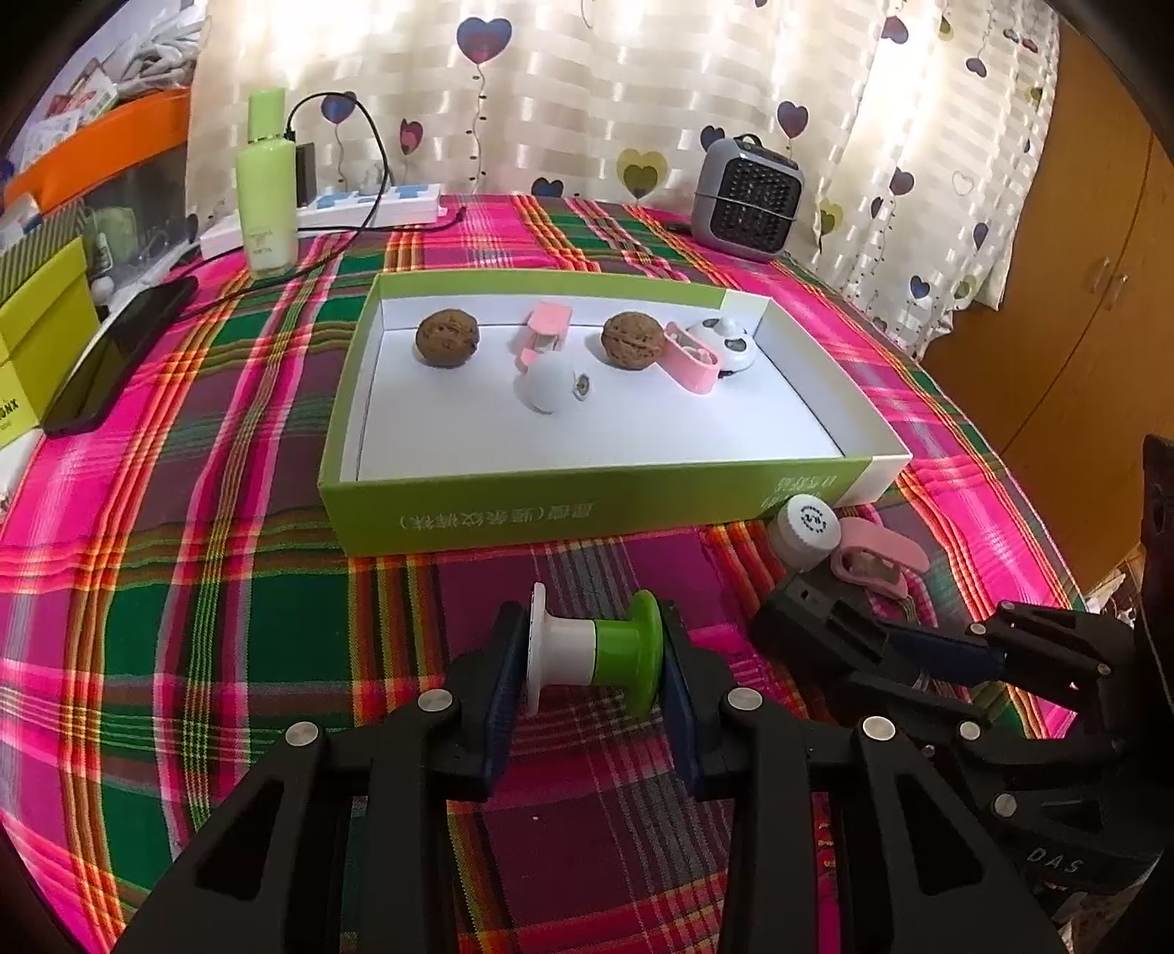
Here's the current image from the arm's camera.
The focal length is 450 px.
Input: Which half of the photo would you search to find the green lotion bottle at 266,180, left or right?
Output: left
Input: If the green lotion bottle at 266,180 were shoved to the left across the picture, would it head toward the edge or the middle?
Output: the edge
